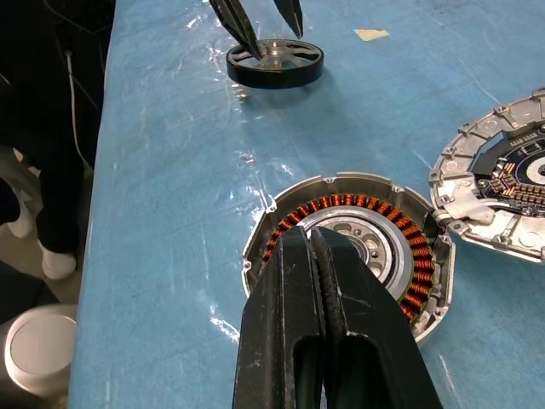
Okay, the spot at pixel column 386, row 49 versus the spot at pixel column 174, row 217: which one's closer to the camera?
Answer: Closer: the spot at pixel column 174, row 217
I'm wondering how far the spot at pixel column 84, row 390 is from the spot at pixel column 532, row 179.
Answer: They're about 230 millimetres apart.
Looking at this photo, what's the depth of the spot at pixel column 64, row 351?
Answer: Around 296 millimetres.
